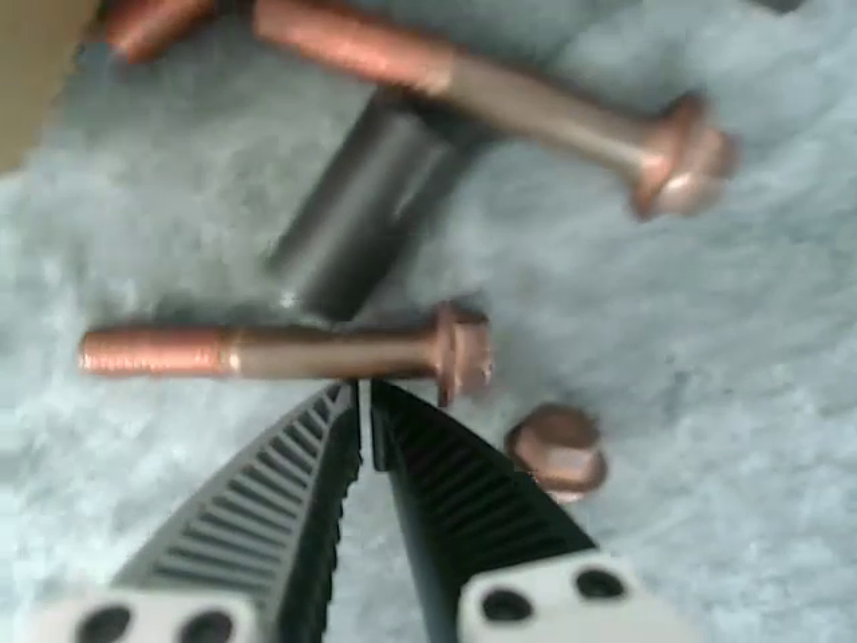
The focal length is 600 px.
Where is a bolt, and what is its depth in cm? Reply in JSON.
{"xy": [296, 351], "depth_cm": 11.6}
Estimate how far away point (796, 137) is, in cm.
9.6
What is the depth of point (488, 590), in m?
0.071
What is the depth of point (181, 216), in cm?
11.1
